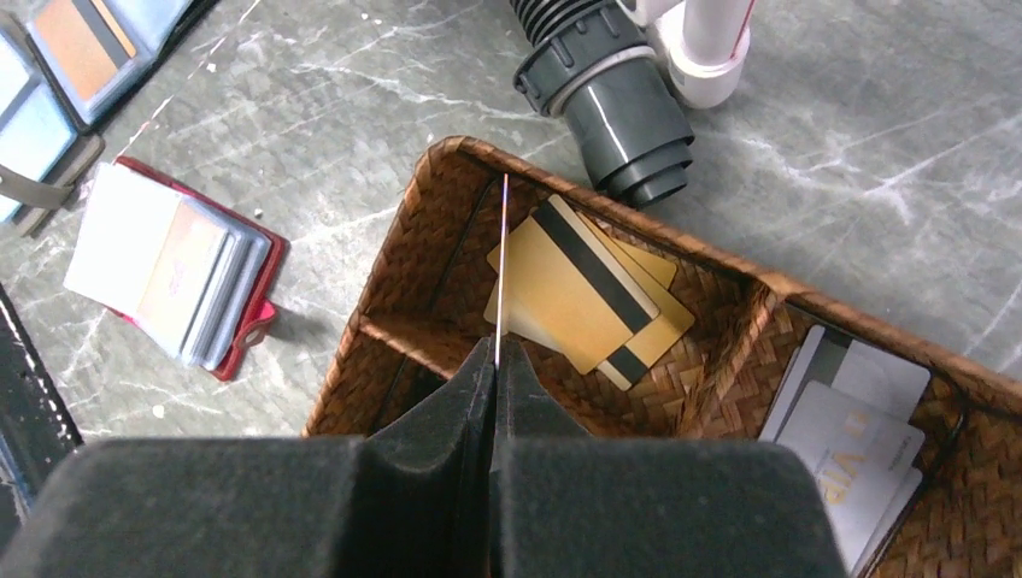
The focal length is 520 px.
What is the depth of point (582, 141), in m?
0.250
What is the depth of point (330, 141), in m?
0.333
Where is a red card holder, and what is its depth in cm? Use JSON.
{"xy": [260, 312], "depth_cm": 34.2}
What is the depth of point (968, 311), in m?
0.241
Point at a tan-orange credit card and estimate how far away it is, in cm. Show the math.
Position in the image: (569, 282)
Opposite edges: (514, 229), (619, 347)
Size in the image = √((619 − 514)² + (347 − 229)²) = 158 px
Real size ≈ 8.6 cm
Depth = focal length × real size / size in the image = 520 × 8.6 / 158 = 28.3 cm
